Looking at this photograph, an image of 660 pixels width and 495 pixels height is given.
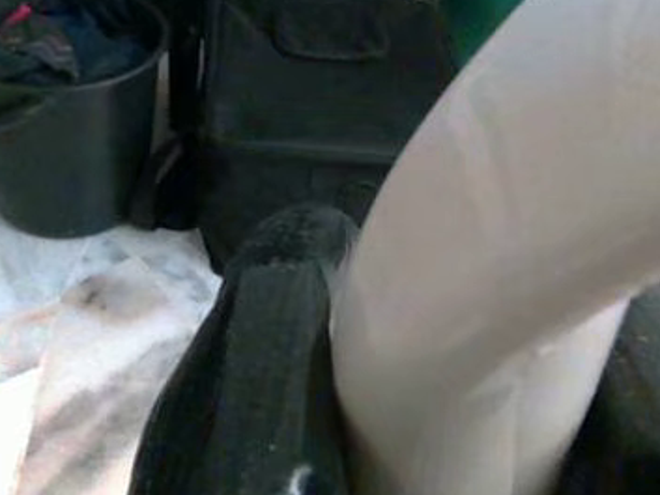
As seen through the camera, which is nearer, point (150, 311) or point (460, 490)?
point (460, 490)

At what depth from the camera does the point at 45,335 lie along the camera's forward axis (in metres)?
0.89

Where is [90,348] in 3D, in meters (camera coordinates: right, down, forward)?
(-0.283, 0.119, 0.887)

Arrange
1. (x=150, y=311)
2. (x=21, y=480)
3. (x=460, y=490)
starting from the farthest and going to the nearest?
(x=150, y=311) > (x=21, y=480) > (x=460, y=490)

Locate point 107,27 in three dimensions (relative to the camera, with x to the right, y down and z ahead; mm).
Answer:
(-276, -275, 922)

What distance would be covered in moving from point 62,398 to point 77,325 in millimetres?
99

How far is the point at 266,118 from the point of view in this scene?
87.3cm

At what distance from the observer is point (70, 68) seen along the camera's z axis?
0.84 meters

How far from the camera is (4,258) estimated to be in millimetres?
958

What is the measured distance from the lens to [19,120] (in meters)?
0.84

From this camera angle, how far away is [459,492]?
65mm

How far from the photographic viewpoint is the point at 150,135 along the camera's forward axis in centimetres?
96.0

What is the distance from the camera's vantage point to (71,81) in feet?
2.77

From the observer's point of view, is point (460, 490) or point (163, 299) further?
point (163, 299)

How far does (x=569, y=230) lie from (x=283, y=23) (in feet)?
3.47

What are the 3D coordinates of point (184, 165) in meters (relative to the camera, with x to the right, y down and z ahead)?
(-0.194, -0.111, 0.994)

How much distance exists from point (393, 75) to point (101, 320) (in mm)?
486

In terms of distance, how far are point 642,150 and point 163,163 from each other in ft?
3.12

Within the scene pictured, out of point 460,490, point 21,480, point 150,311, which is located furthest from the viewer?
point 150,311

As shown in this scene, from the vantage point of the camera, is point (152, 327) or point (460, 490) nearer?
point (460, 490)

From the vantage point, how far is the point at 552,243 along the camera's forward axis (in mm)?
75

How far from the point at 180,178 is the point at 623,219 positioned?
96.3 cm

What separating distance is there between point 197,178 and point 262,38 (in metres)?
0.25
